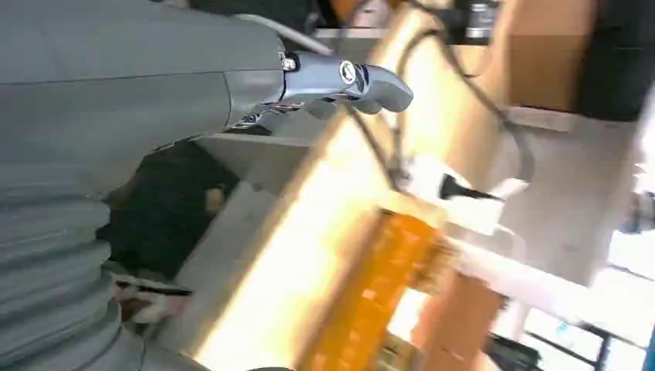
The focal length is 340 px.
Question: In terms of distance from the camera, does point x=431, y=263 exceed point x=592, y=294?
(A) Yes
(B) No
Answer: B

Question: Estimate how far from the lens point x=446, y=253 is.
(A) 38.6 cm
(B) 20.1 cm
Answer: A

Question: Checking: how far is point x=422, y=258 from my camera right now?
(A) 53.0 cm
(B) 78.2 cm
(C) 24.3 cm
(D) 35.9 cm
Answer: D

